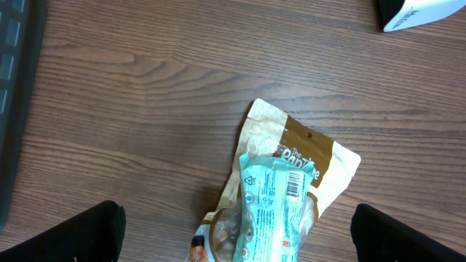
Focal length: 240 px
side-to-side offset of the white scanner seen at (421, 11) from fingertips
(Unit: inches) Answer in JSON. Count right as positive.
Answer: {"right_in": 8}
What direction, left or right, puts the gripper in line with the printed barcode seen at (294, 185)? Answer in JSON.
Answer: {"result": "right"}
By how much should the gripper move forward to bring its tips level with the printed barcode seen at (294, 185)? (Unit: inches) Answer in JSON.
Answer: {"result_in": 5}
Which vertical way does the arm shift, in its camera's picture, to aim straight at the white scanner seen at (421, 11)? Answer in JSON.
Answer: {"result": "up"}
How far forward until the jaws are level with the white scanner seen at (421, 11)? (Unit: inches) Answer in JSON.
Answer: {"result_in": 8}
